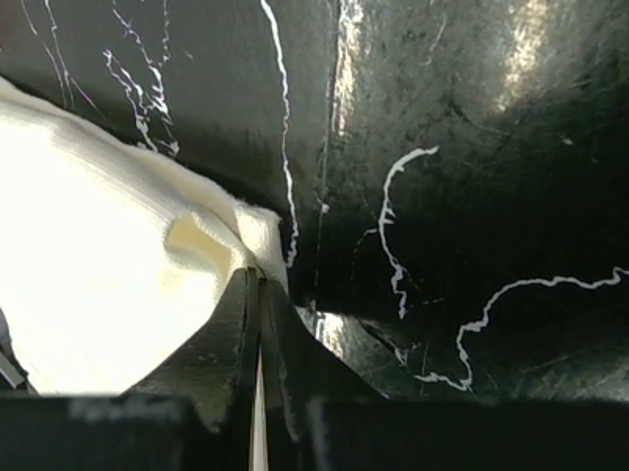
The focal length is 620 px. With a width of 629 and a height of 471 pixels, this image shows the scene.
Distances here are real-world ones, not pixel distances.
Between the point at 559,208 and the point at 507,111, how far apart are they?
1.6cm

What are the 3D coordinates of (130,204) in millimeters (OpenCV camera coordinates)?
(-48, -8, 156)

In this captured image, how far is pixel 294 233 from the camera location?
0.136 m

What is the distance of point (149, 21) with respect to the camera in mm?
134

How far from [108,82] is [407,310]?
9.9 centimetres

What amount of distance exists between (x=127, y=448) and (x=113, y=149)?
0.146 m

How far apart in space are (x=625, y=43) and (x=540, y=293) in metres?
0.041

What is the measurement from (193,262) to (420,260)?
0.217 feet

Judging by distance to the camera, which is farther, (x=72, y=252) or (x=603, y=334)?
(x=72, y=252)

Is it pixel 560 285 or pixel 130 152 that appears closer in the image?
pixel 560 285

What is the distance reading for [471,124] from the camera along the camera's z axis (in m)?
0.093

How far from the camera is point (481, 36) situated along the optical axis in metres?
0.085

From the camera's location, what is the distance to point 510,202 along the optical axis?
0.095m

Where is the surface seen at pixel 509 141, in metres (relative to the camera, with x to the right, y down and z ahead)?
(0.028, -0.014, 0.090)

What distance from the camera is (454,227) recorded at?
0.346 ft

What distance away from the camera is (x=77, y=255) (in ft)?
0.683

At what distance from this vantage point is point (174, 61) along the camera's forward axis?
13.5cm

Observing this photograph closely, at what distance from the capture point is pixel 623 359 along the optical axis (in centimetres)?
9.6

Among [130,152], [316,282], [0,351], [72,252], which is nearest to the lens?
[316,282]

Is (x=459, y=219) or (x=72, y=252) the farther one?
(x=72, y=252)

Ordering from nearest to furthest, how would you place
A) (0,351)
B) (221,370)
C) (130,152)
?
(221,370)
(130,152)
(0,351)

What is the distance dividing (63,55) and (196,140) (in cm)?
5.8

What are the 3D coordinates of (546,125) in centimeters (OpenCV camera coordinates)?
(3.2, -1.5, 8.5)
